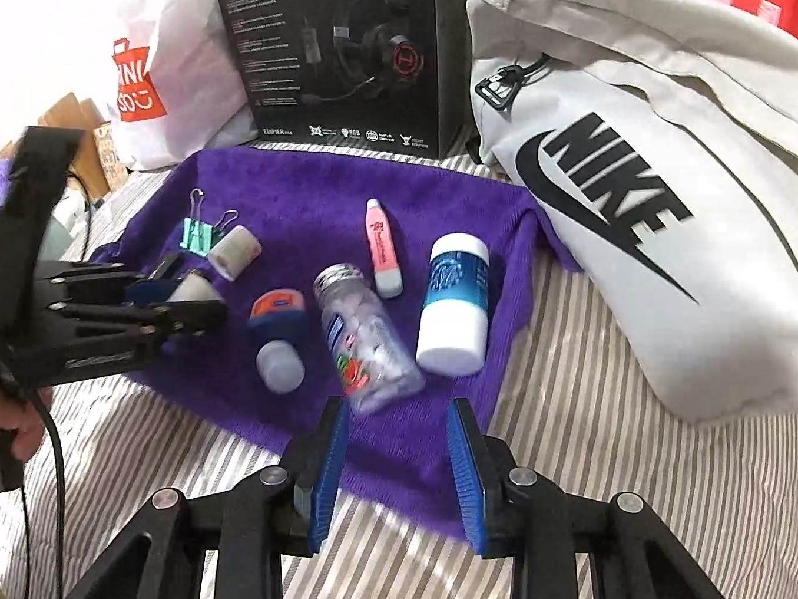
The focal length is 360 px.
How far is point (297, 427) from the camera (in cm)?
18.6
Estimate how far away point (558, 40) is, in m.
0.162
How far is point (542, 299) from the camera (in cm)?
22.4
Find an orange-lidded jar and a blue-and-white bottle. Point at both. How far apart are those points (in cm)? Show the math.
Orange-lidded jar: at (275, 320), depth: about 19.7 cm
Blue-and-white bottle: at (452, 302), depth: about 18.1 cm
Gap across the image: about 9.7 cm
Depth gap = 19.7 - 18.1 = 1.6 cm
Straight-line distance = sqrt(gap across the image^2 + depth gap^2) = sqrt(9.7^2 + 1.6^2) = 9.8 cm
